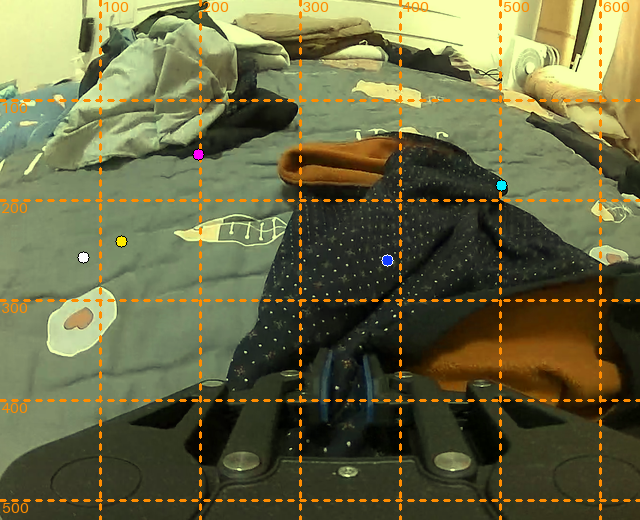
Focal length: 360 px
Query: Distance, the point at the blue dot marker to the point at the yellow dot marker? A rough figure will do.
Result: approximately 246 mm
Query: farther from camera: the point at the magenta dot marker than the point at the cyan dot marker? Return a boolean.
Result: true
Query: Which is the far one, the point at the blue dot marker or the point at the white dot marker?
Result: the point at the white dot marker
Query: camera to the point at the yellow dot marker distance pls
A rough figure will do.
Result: approximately 308 mm
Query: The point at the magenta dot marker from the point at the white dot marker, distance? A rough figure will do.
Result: approximately 236 mm
